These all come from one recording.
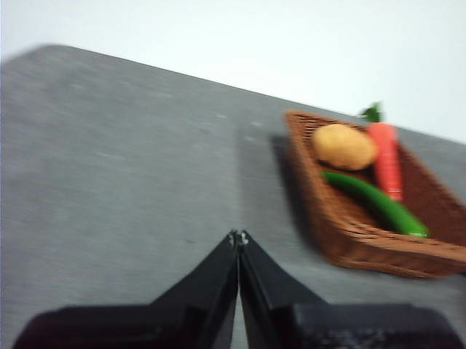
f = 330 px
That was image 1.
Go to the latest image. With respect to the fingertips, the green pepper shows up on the right side of the frame.
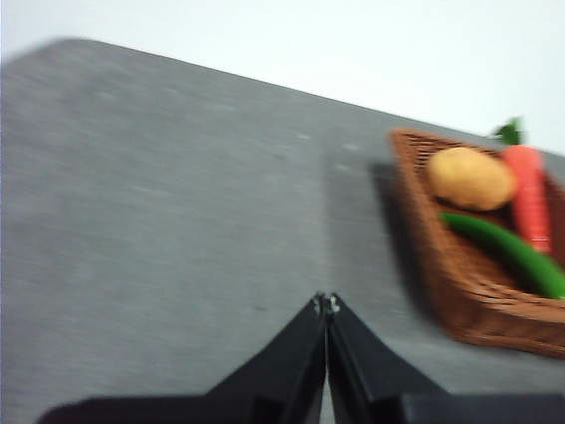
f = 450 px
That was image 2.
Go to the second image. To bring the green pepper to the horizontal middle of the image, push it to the left.
